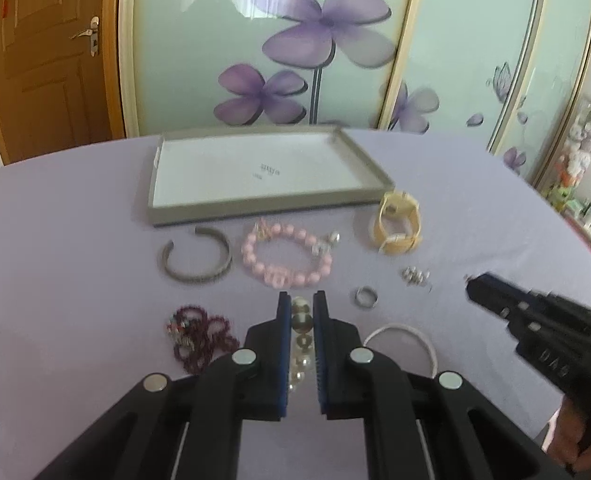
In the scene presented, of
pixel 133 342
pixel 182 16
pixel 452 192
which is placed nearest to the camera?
pixel 133 342

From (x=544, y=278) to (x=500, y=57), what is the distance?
1181 millimetres

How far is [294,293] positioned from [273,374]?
0.593 ft

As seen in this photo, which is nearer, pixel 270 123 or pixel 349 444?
pixel 349 444

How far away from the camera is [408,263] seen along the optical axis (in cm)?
29.6

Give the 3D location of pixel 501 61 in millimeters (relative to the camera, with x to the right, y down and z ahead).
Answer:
(946, -813, 876)

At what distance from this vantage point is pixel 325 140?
48.0cm

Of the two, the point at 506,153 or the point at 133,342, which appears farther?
the point at 506,153

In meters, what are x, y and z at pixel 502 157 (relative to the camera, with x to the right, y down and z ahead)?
(1.190, -0.466, 1.295)

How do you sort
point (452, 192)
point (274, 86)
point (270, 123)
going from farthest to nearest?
point (270, 123)
point (274, 86)
point (452, 192)

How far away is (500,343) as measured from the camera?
226mm

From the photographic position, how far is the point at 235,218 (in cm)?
31.1

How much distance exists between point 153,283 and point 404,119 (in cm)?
107.2

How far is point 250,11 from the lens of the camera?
57.2cm

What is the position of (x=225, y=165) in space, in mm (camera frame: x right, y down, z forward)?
(-97, -104, 386)

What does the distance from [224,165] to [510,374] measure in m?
0.428

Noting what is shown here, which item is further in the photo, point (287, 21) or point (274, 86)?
point (274, 86)

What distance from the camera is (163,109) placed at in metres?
0.699

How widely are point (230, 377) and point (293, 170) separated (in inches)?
14.07

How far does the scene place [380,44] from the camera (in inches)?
28.60

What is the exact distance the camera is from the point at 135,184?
338 millimetres

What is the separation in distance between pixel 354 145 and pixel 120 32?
65.4 cm

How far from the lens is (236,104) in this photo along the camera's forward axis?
762 mm
